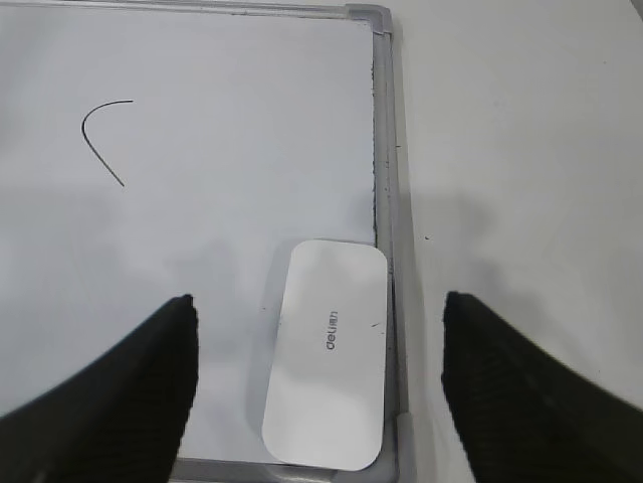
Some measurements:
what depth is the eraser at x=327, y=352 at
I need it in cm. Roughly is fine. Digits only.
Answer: 28
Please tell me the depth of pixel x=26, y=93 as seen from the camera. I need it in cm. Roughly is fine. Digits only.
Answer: 44
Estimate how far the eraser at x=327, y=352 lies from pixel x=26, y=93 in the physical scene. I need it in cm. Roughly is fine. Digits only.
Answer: 36
